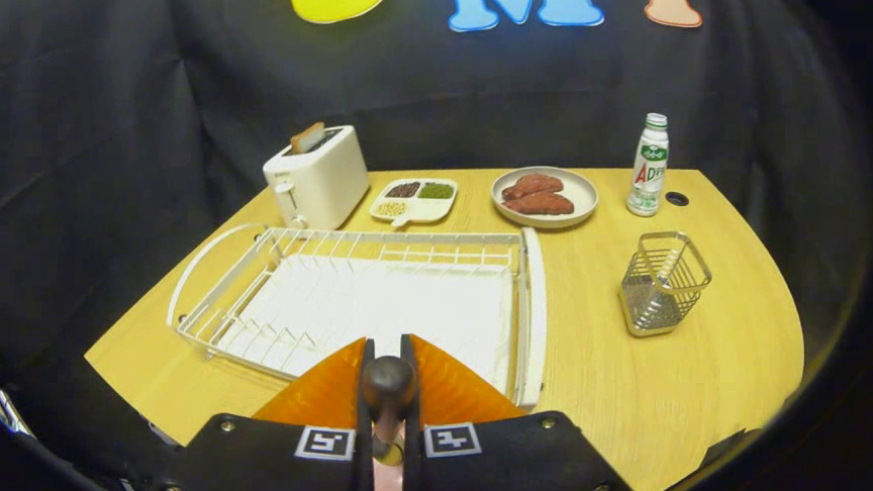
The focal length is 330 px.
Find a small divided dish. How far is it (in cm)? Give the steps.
Location: (414, 200)
Opposite edges: (371, 205), (455, 197)
Size in the image = sqrt((455 - 371)**2 + (205 - 197)**2) = 84 px
Actual size ~ 16.6 cm
Depth = focal length * actual size / size in the image = 330 * 16.6 / 84 = 65.2 cm
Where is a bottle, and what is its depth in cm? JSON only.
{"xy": [652, 148], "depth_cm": 40.4}
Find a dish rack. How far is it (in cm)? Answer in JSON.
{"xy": [324, 286], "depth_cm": 46.3}
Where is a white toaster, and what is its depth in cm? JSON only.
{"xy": [315, 180], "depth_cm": 55.4}
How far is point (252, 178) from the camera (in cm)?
98.1
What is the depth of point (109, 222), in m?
0.69
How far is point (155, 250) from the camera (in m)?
0.83
